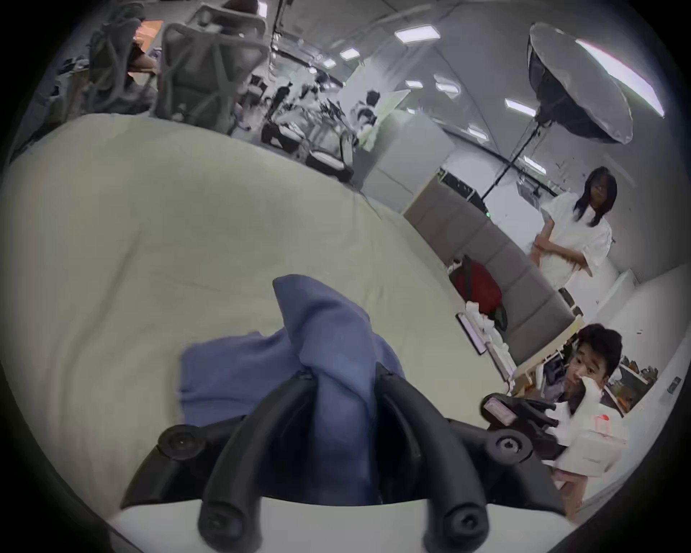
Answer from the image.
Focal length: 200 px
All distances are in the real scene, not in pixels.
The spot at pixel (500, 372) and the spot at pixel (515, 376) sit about 6.1 inches from each other.
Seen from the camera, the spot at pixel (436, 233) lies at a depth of 42.3 inches.
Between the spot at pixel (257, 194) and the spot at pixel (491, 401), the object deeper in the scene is the spot at pixel (257, 194).
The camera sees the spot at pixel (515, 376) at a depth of 22.6 inches.
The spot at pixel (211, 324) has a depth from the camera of 7.0 inches.
